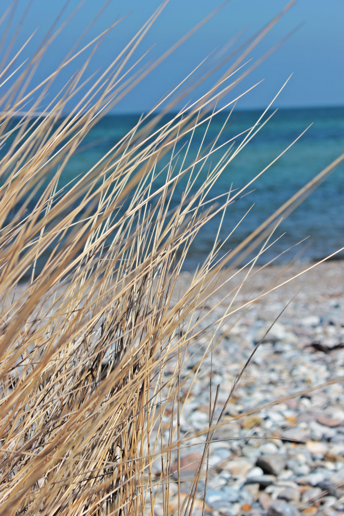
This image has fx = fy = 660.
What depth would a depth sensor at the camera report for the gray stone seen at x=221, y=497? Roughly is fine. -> 118 cm.
